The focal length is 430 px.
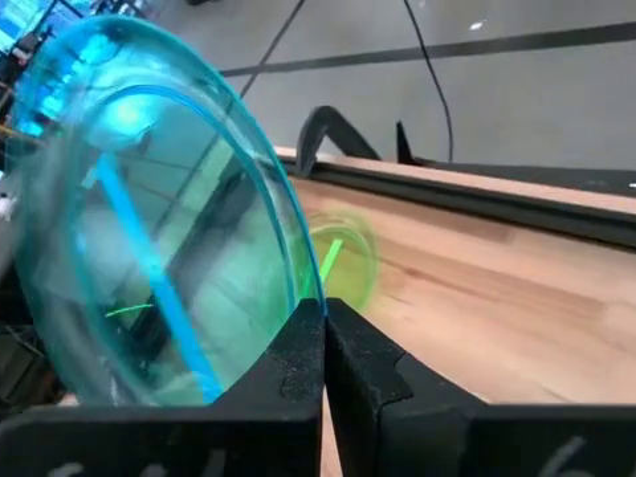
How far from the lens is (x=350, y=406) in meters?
0.08

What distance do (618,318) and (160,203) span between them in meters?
0.29

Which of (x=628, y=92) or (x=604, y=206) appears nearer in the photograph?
(x=604, y=206)

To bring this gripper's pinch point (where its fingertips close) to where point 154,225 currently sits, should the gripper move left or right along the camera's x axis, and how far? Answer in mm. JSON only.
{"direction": "left", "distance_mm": 58}

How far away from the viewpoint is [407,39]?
6.484ft

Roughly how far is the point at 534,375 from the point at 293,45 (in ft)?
8.79

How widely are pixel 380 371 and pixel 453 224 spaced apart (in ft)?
1.15

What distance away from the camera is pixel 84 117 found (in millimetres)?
147

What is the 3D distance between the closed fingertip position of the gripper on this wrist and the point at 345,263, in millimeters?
347

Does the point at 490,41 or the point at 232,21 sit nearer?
the point at 490,41

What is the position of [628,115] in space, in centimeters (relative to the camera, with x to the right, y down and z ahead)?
(81.6, -32.3, 119.8)

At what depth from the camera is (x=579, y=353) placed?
0.967 feet

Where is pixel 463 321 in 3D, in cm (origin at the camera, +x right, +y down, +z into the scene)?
(11.4, 6.6, 35.1)

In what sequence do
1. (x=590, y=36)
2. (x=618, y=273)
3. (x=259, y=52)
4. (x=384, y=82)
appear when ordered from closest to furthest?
(x=618, y=273)
(x=590, y=36)
(x=384, y=82)
(x=259, y=52)

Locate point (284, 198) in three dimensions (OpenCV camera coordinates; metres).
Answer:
(-0.010, -0.012, 0.127)

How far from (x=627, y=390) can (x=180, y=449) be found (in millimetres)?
316

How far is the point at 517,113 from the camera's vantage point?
1.42m

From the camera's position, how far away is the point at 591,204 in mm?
320

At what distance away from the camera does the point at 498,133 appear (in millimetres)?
1428

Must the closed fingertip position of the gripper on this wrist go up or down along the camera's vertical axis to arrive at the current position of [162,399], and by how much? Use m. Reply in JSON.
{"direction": "down", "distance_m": 0.036}

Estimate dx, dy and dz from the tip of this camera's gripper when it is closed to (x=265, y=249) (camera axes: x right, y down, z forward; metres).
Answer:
(-0.018, -0.016, 0.022)

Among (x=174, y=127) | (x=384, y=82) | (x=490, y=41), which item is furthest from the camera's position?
(x=384, y=82)

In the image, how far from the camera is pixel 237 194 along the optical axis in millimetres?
134

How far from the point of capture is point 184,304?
0.464 feet

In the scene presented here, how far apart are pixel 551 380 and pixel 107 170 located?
298 mm

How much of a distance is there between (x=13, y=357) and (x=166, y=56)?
476 millimetres

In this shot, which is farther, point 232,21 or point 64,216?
point 232,21
